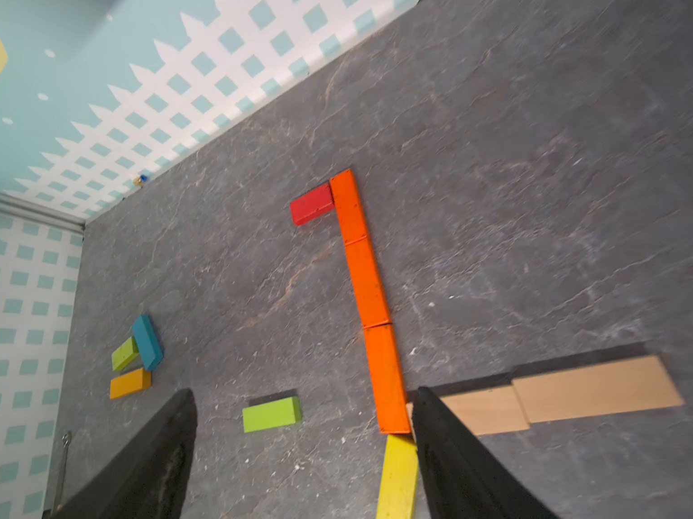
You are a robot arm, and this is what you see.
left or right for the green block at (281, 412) That's left.
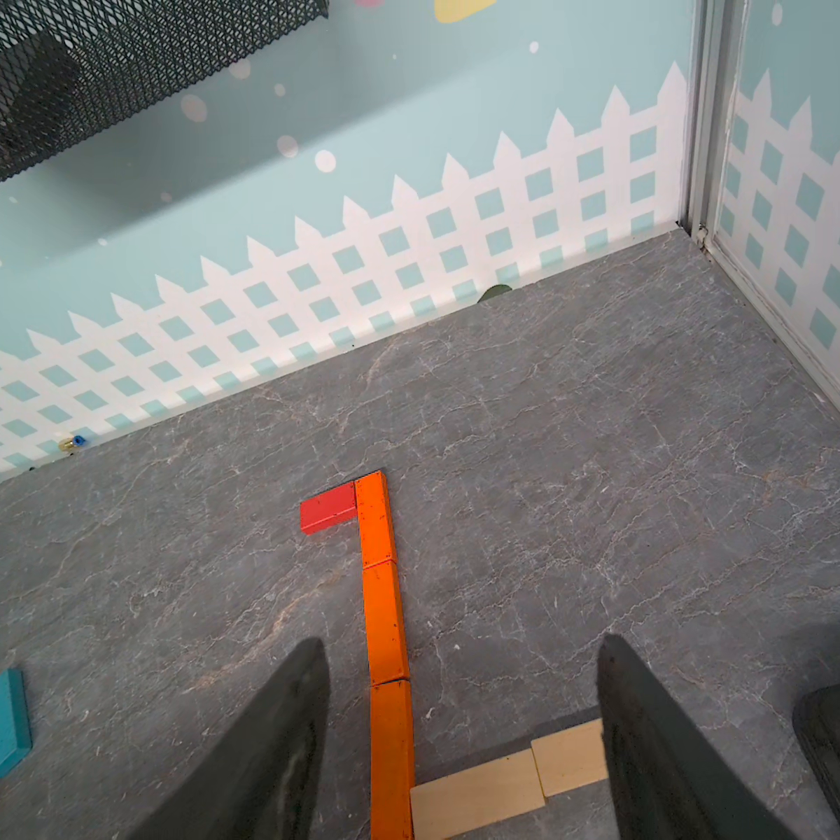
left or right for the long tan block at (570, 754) That's right.
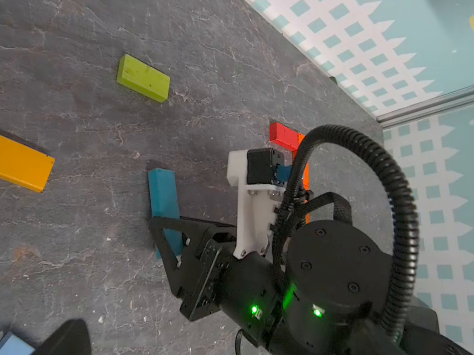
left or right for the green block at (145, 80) That's left.
